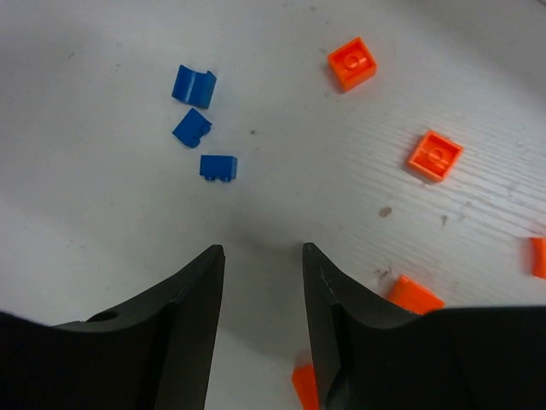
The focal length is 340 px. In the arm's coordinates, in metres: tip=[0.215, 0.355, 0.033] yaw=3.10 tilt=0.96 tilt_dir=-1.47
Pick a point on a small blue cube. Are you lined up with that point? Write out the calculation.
Small blue cube: at (220, 166)
Where the gripper would land, going straight down: (267, 250)
Gap right in the picture: about -0.020 m
Gap up in the picture: about 0.038 m
Picture right, in the arm's axes = (cos(yaw), sin(yaw)) = (cos(3.10), sin(3.10)) = (-0.999, 0.042)
Picture up, in the arm's axes = (-sin(yaw), cos(yaw)) = (-0.042, -0.999)
Move = gap right * picture right + gap up * picture up = -0.020 * (-0.999, 0.042) + 0.038 * (-0.042, -0.999) = (0.018, -0.039) m
New position = tip + move = (0.215, 0.355) + (0.018, -0.039) = (0.233, 0.316) m
Length of the move = sqrt(0.018^2 + (-0.039)^2) = 0.043 m
Lined up (within 0.02 m)? 0.043 >= 0.02, so no
